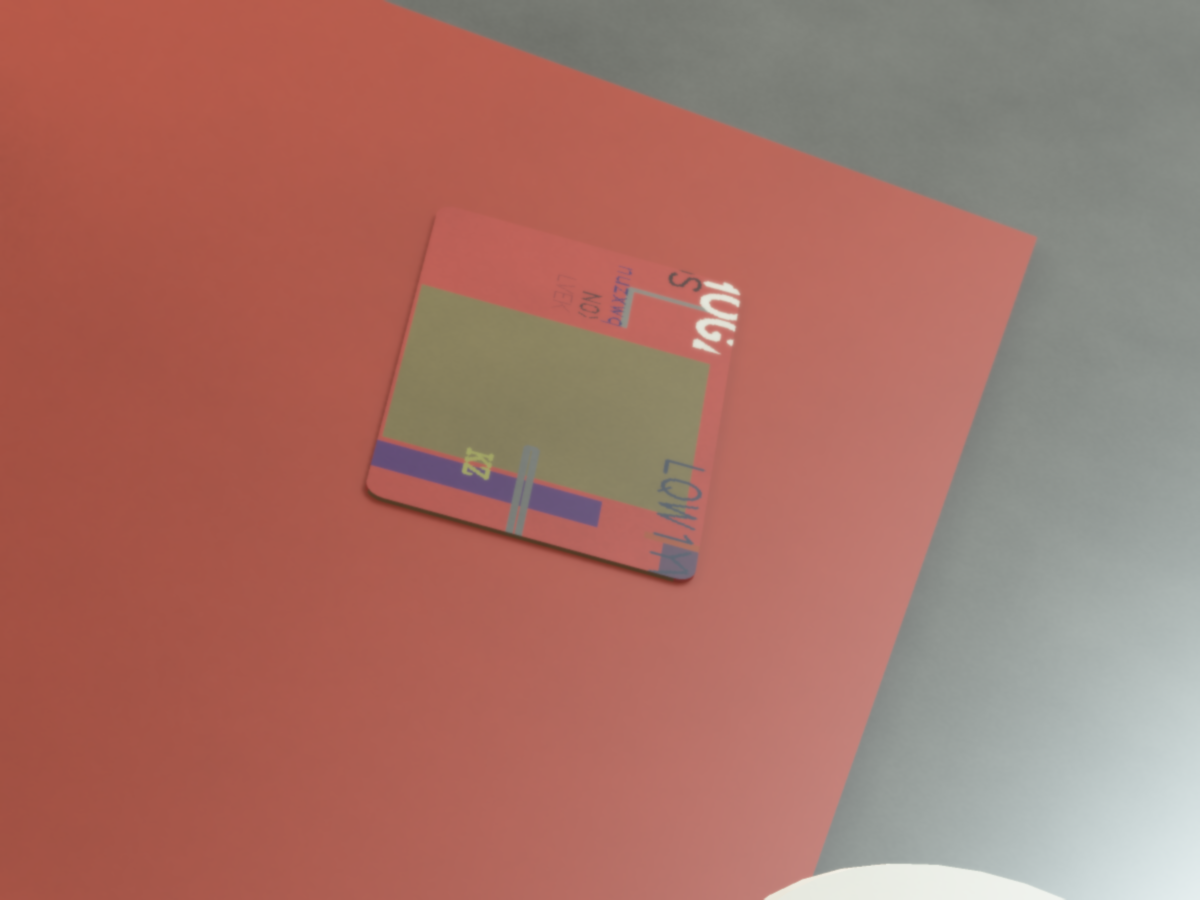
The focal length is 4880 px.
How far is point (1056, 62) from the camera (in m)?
0.94
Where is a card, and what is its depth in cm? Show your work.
Location: (558, 395)
Edge pixels: (401, 349), (717, 436)
Apparent span = √((717 - 401)² + (436 - 349)²) = 328 px
Physical span ≈ 5.4 cm
Depth = focal length × physical span / apparent span = 4880 × 5.4 / 328 = 80.3 cm
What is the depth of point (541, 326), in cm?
81.6
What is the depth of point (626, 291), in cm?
83.0
